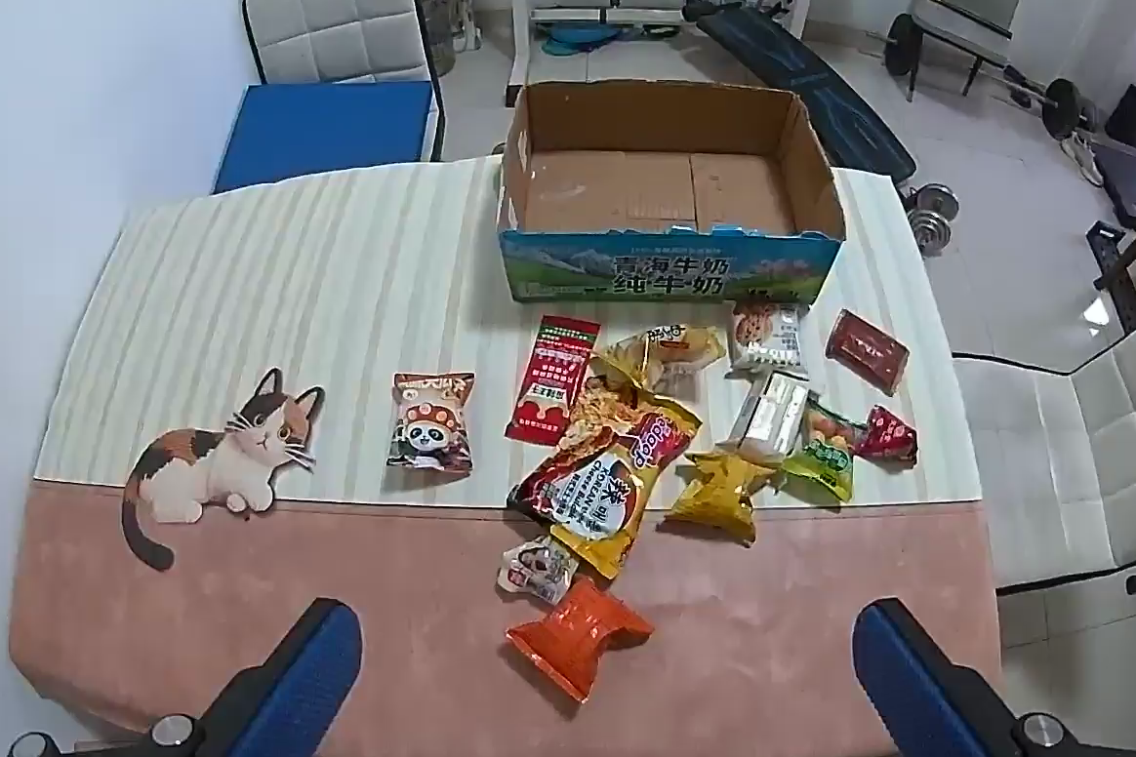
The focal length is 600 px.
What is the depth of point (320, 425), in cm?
55.2
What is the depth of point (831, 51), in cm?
198.1
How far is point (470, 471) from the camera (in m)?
0.535
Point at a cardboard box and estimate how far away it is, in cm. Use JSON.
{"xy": [670, 182], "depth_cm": 67.2}
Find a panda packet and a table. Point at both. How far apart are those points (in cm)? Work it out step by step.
Panda packet: at (429, 418), depth ≈ 53.0 cm
Table: at (212, 622), depth ≈ 46.4 cm
Difference in the image plane ≈ 29.4 cm
Depth difference = 53.0 - 46.4 = 6.6 cm
Distance = √(difference in the image plane² + depth difference²) = √(29.4² + 6.6²) = 30.1 cm
